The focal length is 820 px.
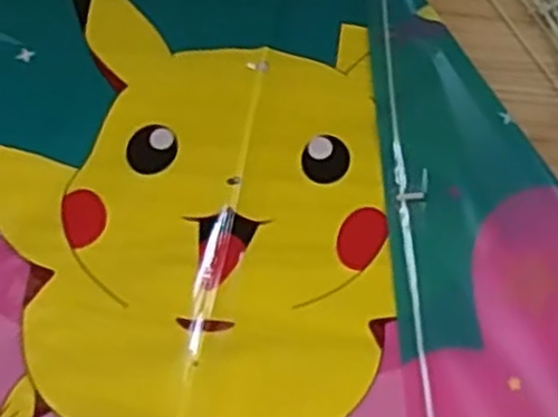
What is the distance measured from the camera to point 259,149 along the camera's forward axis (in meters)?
0.560

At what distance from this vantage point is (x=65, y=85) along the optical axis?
0.605 metres

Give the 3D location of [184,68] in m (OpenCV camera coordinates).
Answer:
(-0.069, -0.103, 0.600)

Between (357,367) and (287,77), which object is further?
(287,77)

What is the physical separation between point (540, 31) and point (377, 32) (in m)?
0.123

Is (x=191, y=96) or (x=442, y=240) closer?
(x=442, y=240)

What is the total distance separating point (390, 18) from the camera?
1.974ft

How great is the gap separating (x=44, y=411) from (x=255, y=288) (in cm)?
13.9

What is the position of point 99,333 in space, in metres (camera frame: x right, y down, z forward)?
(-0.107, 0.074, 0.514)

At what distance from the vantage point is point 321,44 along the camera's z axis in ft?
1.969

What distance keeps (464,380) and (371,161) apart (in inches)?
6.18

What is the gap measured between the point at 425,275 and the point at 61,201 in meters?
0.243

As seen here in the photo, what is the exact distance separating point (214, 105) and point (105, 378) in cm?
19.7

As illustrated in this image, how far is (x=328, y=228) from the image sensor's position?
536 mm

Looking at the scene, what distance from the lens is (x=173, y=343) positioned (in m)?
0.506

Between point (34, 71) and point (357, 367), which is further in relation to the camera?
point (34, 71)

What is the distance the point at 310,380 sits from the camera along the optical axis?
0.492 m

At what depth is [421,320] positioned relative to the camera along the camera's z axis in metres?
0.499

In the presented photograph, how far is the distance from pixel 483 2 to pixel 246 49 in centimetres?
18.6

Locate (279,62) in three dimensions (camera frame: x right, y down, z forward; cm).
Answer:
(0.1, -10.6, 59.3)

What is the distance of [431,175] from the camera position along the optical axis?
1.771 ft
